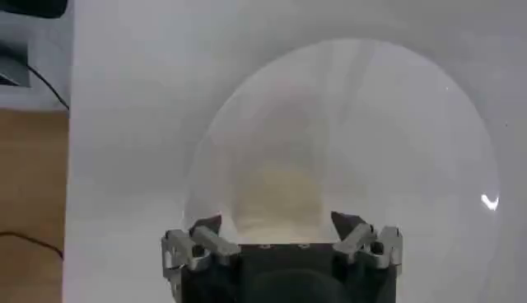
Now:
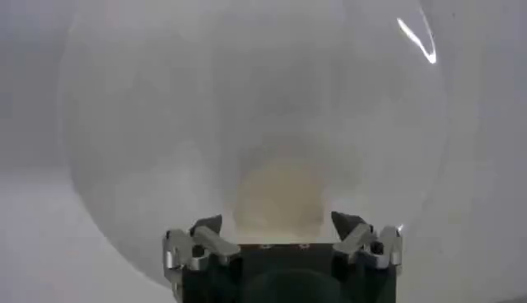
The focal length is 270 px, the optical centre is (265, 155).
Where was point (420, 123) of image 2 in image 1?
[474, 222]
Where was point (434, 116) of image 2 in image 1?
[487, 217]
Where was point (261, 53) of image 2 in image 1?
[346, 154]
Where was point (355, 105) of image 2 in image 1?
[418, 202]
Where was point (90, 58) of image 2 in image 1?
[213, 154]
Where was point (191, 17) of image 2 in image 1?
[294, 123]
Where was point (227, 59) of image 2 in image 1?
[318, 158]
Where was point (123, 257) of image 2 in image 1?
out of view
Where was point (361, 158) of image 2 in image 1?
[419, 249]
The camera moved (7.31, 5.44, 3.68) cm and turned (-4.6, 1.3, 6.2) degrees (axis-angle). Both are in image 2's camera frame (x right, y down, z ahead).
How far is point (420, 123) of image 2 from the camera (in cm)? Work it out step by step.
Match in image 1: (474, 222)
Lens distortion: small
With the camera's turn undone = (474, 222) rotated by (4.6, -1.3, -6.2) degrees = (466, 177)
Parallax in y = 177 - 123 = 54 px
Pixels from centre = 177 - 155 = 22 px
Depth = (focal length * move down - pixels from centre * move ahead) / parallax = (270 * 5.44 - 22 * 3.68) / 54 = (1468.8 - 80.96) / 54 = 1387.84 / 54 = 25.7 cm
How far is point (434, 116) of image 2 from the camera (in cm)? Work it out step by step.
Match in image 1: (487, 217)
Lens distortion: small
With the camera's turn undone = (487, 217) rotated by (4.6, -1.3, -6.2) degrees = (479, 171)
Parallax in y = 171 - 116 = 55 px
Pixels from centre = 171 - 155 = 16 px
Depth = (focal length * move down - pixels from centre * move ahead) / parallax = (270 * 5.44 - 16 * 3.68) / 55 = (1468.8 - 58.88) / 55 = 1409.92 / 55 = 25.6 cm
